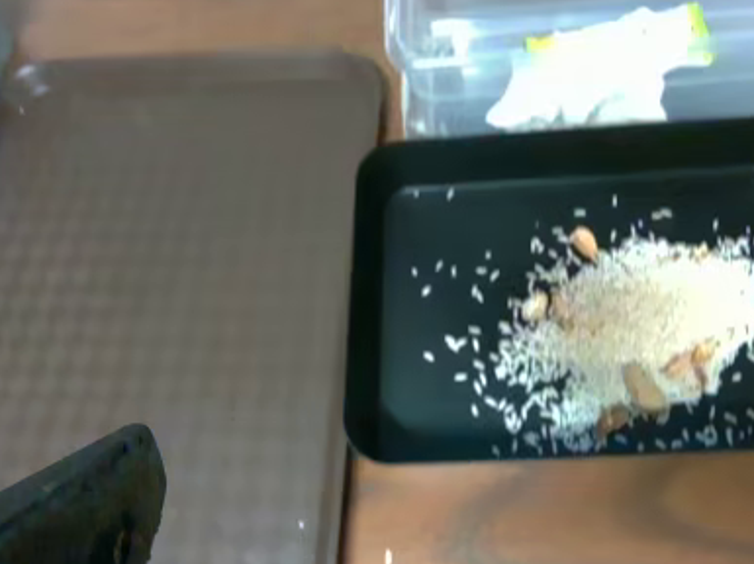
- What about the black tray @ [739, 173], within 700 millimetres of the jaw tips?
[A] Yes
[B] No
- A
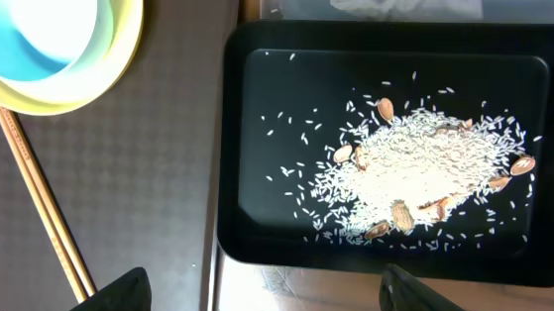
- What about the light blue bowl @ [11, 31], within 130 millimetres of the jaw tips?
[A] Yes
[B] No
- B
